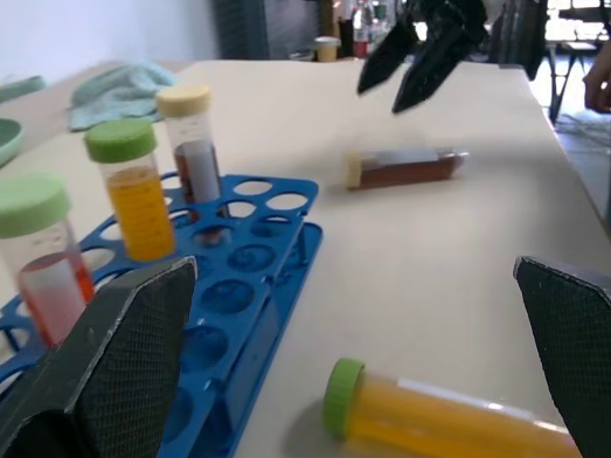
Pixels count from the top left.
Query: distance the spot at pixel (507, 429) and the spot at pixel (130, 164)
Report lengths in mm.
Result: Looks like 209mm.
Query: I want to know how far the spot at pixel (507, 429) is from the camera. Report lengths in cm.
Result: It's about 17.9cm away.
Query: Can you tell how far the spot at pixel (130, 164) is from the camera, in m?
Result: Depth: 0.232m.
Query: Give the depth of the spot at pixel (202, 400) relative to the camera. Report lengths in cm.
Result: 17.6cm or so.
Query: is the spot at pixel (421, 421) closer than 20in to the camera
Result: Yes
